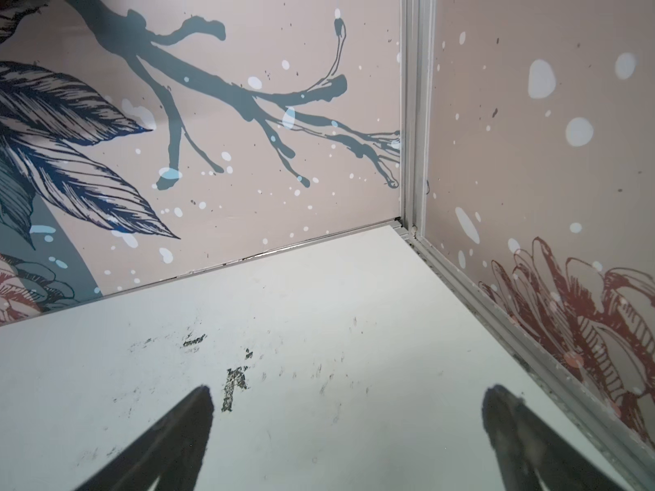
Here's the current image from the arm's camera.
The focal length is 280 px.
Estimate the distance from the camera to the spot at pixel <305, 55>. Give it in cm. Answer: 40.8 centimeters.
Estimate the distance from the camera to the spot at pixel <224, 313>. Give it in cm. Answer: 39.2 centimeters.
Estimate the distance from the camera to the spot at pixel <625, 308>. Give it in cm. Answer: 22.1 centimeters.
